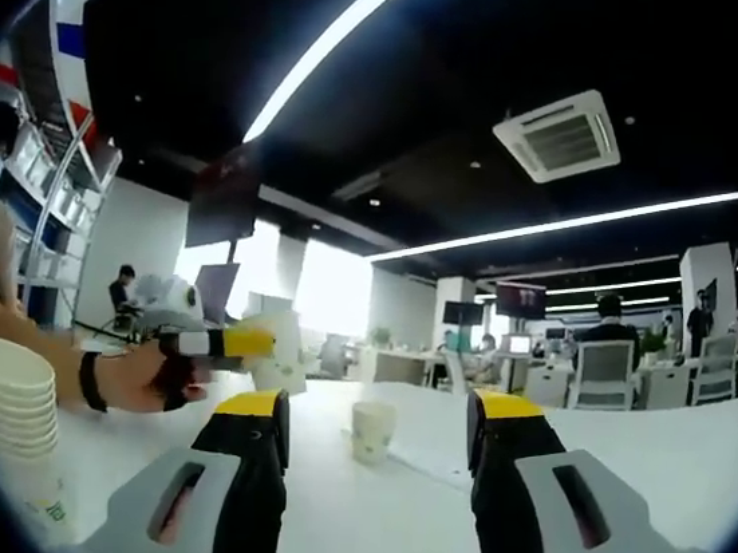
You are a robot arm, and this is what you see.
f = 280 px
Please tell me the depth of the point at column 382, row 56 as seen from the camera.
About 5.8 ft.
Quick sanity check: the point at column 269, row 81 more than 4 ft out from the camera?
yes
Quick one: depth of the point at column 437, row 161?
Close to 9.9 ft.
